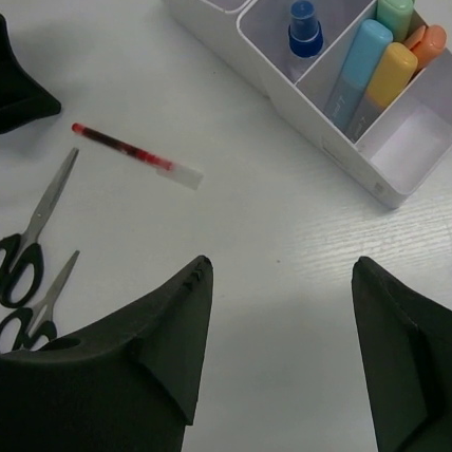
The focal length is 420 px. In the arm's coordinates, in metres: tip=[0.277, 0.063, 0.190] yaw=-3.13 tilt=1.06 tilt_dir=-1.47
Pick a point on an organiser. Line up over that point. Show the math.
Organiser: at (424, 129)
Spot straight below the gripper: (321, 279)
Gap right in the image ≈ 0.090 m
Gap up in the image ≈ 0.123 m
Image right, in the arm's axes = (cos(yaw), sin(yaw)) = (cos(-3.13), sin(-3.13)) = (-1.000, -0.012)
Image up, in the arm's axes = (-sin(yaw), cos(yaw)) = (0.012, -1.000)
Move = gap right · image right + gap up · image up = 0.090 · (-1.000, -0.012) + 0.123 · (0.012, -1.000) = (-0.089, -0.124) m
New position = tip + move = (0.277, 0.063) + (-0.089, -0.124) = (0.188, -0.061) m
Distance to move = √((-0.089)² + (-0.124)²) = 0.153 m
Lined up before moving (within 0.02 m)? 0.153 ≥ 0.02, so no
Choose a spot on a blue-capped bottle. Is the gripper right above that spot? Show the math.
Blue-capped bottle: at (306, 39)
Spot straight below the gripper: (321, 279)
Gap right in the image ≈ 0.002 m
Gap up in the image ≈ 0.148 m
Image right, in the arm's axes = (cos(yaw), sin(yaw)) = (cos(-3.13), sin(-3.13)) = (-1.000, -0.012)
Image up, in the arm's axes = (-sin(yaw), cos(yaw)) = (0.012, -1.000)
Move = gap right · image right + gap up · image up = 0.002 · (-1.000, -0.012) + 0.148 · (0.012, -1.000) = (0.000, -0.148) m
New position = tip + move = (0.277, 0.063) + (0.000, -0.148) = (0.277, -0.085) m
Distance to move = √(0.000² + (-0.148)²) = 0.148 m
Lined up (within 0.02 m)? 0.148 ≥ 0.02, so no
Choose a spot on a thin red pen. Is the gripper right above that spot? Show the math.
Thin red pen: at (180, 172)
Spot straight below the gripper: (321, 279)
Gap right in the image ≈ -0.126 m
Gap up in the image ≈ 0.096 m
Image right, in the arm's axes = (cos(yaw), sin(yaw)) = (cos(-3.13), sin(-3.13)) = (-1.000, -0.012)
Image up, in the arm's axes = (-sin(yaw), cos(yaw)) = (0.012, -1.000)
Move = gap right · image right + gap up · image up = -0.126 · (-1.000, -0.012) + 0.096 · (0.012, -1.000) = (0.127, -0.094) m
New position = tip + move = (0.277, 0.063) + (0.127, -0.094) = (0.404, -0.031) m
Distance to move = √(0.127² + (-0.094)²) = 0.158 m
Lined up (within 0.02 m)? 0.158 ≥ 0.02, so no
